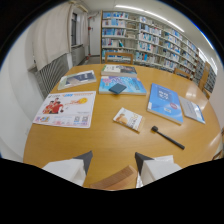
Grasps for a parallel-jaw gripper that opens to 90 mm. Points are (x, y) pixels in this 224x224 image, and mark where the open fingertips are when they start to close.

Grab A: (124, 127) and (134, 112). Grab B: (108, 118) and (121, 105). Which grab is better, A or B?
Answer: A

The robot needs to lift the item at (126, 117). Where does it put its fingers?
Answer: [[125, 128], [134, 112]]

